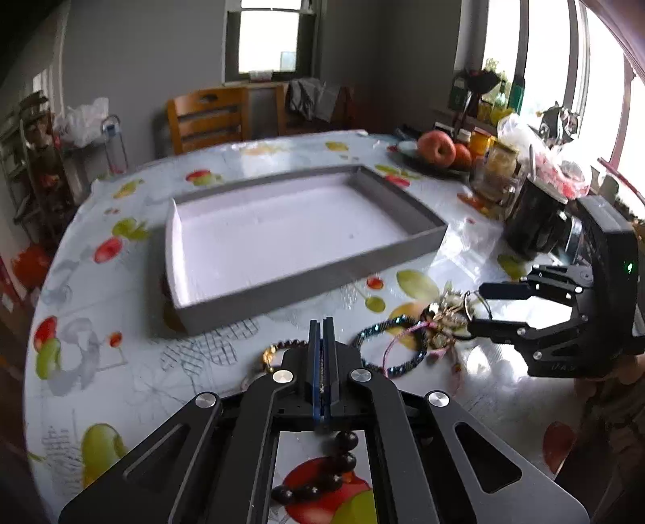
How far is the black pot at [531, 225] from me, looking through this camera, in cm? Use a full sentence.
The range from the camera to the black pot at [531, 225] is 26.8 centimetres.
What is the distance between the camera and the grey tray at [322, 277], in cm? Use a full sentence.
Looking through the camera, the grey tray at [322, 277] is about 20.4 centimetres away.
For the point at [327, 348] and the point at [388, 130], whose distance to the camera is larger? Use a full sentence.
Between the point at [327, 348] and the point at [388, 130], the one lying at greater depth is the point at [388, 130].
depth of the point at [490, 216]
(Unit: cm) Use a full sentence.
Measured from the camera, the point at [490, 216] is 37.9 centimetres away.
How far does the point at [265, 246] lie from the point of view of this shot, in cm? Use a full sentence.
The camera sees the point at [265, 246] at a depth of 26.3 centimetres.
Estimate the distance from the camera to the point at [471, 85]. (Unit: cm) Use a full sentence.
The distance from the camera to the point at [471, 85] comes out to 72.0 centimetres.
